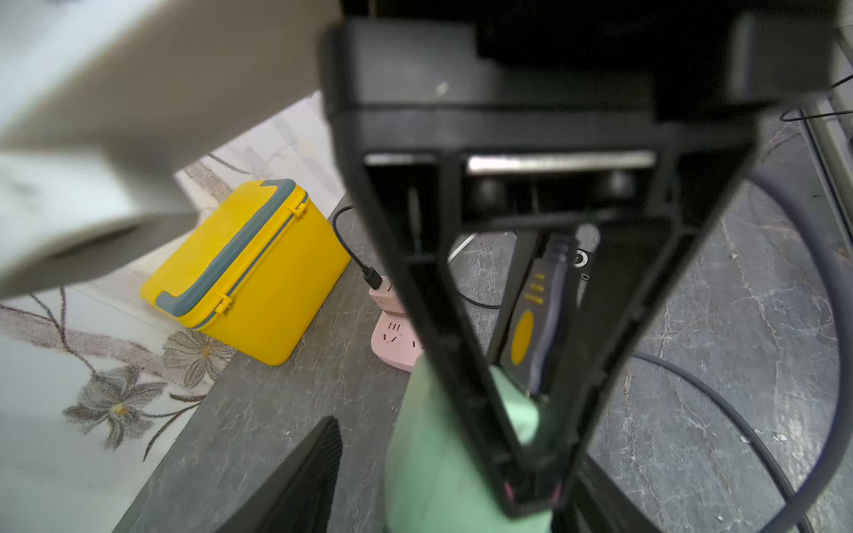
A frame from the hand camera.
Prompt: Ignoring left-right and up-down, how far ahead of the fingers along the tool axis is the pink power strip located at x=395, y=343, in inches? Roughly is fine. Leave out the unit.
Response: 8

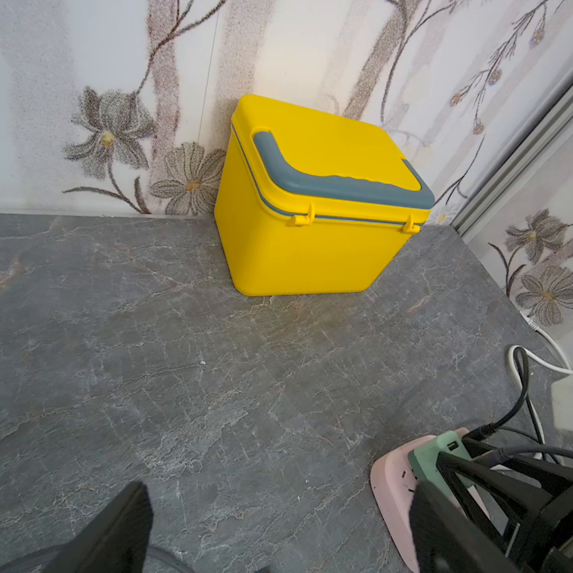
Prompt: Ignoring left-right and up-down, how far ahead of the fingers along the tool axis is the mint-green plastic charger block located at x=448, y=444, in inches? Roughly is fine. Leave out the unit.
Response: 6

